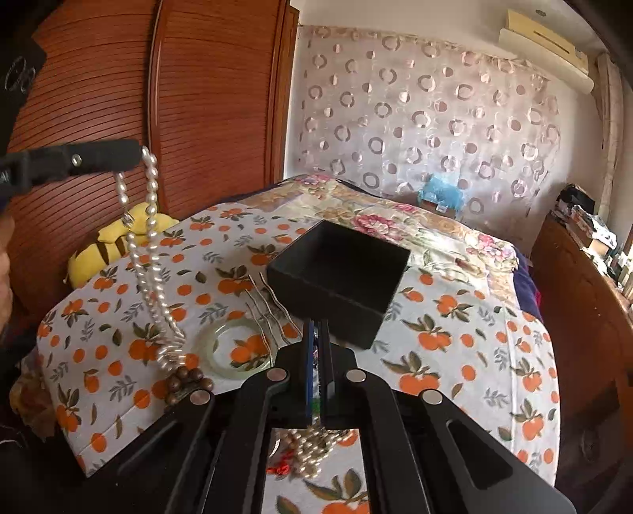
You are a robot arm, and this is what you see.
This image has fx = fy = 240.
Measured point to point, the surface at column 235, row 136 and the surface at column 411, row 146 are 139.1 cm apart.
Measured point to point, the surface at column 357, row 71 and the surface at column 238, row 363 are 219.7 cm apart.
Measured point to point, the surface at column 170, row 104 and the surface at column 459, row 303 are 103.1 cm apart.
